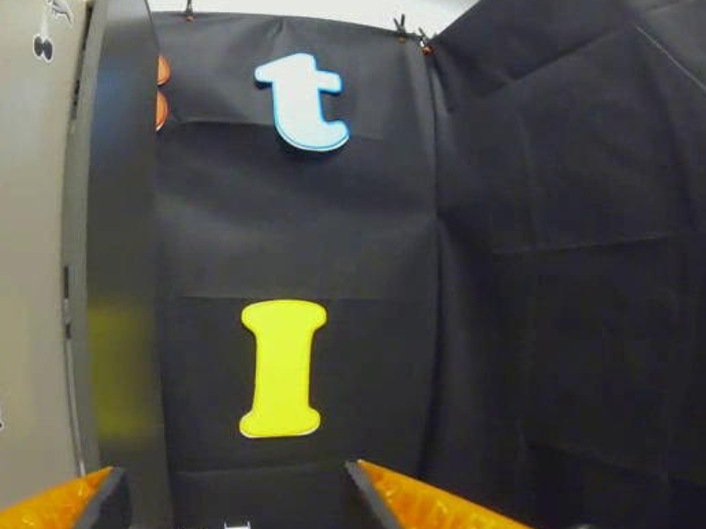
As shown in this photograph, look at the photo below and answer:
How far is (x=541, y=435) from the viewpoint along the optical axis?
0.657 meters

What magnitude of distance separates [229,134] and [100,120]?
493 millimetres

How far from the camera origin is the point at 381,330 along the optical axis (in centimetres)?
88.1

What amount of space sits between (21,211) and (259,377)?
60.5 cm

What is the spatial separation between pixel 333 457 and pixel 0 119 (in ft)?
2.790

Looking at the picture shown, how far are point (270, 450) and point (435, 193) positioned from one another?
70.4 cm

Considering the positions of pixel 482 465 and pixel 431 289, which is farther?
pixel 431 289

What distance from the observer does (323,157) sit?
0.870 metres

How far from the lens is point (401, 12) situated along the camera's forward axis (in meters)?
1.084

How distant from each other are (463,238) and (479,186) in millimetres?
126

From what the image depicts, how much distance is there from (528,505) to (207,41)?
1.240 meters

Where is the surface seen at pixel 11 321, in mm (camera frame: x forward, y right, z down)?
(196, -195, 38)

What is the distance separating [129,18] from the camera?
386 mm

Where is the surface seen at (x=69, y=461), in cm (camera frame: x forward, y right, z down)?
(24.6, -20.2, 17.2)

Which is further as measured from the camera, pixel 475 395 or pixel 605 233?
pixel 475 395

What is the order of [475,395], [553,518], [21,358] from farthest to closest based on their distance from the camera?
[475,395] → [553,518] → [21,358]

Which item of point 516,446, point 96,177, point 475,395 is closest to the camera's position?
point 96,177

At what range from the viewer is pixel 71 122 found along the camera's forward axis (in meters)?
0.289

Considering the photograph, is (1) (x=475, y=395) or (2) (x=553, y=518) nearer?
(2) (x=553, y=518)

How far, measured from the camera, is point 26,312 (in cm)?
21.6

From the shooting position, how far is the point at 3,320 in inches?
7.34

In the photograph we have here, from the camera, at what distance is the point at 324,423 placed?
0.808 m

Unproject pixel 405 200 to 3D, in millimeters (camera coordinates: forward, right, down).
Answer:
(941, 119, -156)
